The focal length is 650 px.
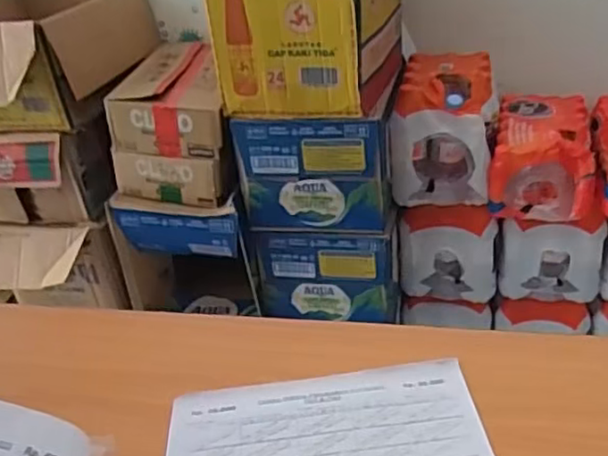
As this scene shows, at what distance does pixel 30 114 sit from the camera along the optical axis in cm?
131.7

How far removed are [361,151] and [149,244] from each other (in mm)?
491

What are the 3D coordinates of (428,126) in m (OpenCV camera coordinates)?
(0.242, -0.191, 1.239)

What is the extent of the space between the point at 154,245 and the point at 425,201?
0.56 metres

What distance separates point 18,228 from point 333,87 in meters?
0.76

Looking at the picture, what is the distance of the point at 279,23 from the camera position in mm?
1136

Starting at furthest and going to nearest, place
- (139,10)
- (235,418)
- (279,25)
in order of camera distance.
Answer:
(139,10)
(279,25)
(235,418)

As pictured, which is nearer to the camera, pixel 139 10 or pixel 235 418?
pixel 235 418

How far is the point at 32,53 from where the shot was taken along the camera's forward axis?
4.131 ft

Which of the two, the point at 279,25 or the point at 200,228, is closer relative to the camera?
the point at 279,25

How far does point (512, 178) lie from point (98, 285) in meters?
0.90

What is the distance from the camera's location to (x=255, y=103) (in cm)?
120.4

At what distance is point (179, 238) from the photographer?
1.34 meters

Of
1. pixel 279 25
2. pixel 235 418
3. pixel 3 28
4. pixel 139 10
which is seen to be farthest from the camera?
pixel 139 10

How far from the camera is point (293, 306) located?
4.489 ft

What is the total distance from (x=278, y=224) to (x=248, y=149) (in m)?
0.15

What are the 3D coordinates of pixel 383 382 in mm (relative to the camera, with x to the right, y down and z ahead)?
(61, 117, 476)

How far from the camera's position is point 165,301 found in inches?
58.77

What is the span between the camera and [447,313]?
1416 mm

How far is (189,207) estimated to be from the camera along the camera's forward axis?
1317 millimetres

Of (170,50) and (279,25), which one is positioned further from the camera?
(170,50)

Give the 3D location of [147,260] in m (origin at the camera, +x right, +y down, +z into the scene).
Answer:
(-0.332, 0.074, 1.428)

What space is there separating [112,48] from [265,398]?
1.13 m
